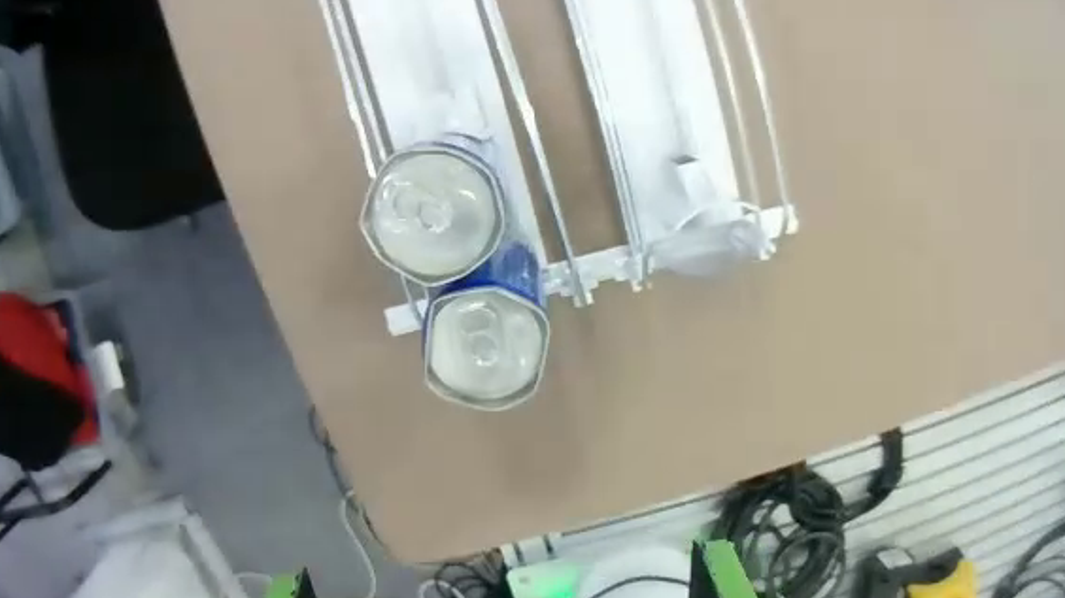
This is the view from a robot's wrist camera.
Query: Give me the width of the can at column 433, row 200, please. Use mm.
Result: Close to 52 mm.
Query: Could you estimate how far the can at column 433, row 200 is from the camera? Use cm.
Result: Somewhere near 23.8 cm.
